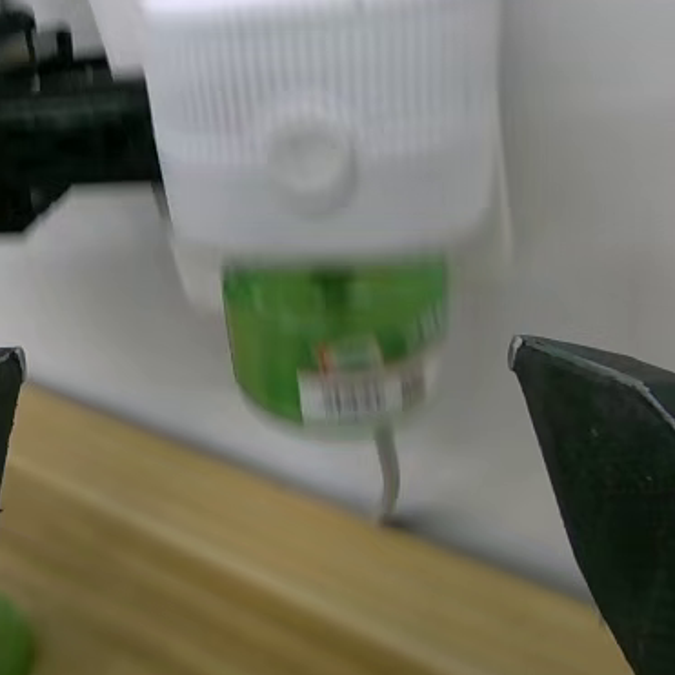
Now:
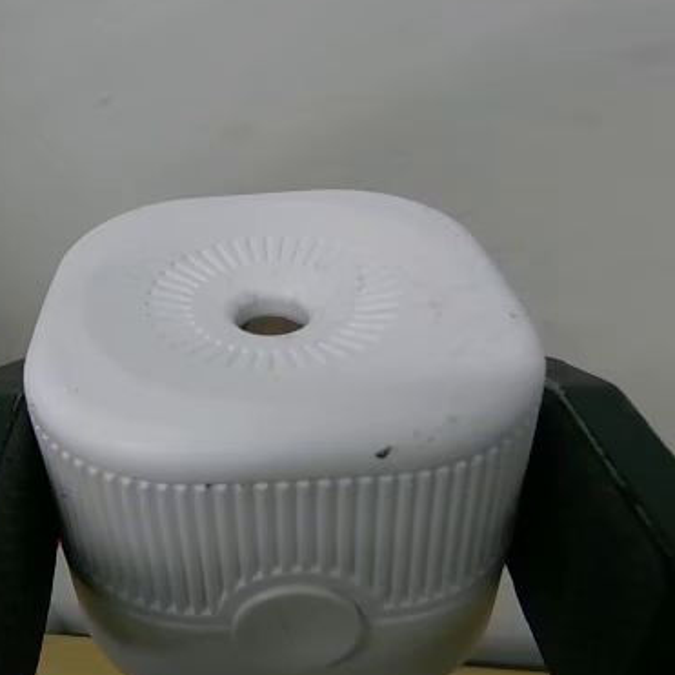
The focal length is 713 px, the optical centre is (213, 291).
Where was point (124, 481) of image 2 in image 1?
moved
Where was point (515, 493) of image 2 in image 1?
on the gripper
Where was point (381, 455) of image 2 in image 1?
moved
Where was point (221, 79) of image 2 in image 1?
out of view
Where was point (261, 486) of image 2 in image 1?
moved
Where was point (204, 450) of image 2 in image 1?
moved
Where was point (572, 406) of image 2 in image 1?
on the gripper
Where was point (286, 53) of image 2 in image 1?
out of view
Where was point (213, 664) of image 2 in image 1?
moved
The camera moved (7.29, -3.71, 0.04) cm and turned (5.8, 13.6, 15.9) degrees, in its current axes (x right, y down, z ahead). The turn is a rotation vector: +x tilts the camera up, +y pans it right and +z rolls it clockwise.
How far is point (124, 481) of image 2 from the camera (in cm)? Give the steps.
Same point in image 1: it moved, so can't triangulate
Estimated depth ≈ 6.5 cm
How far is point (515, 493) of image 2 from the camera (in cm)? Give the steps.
Same point in image 1: it moves with the camera, so can't triangulate
Estimated depth ≈ 7.3 cm
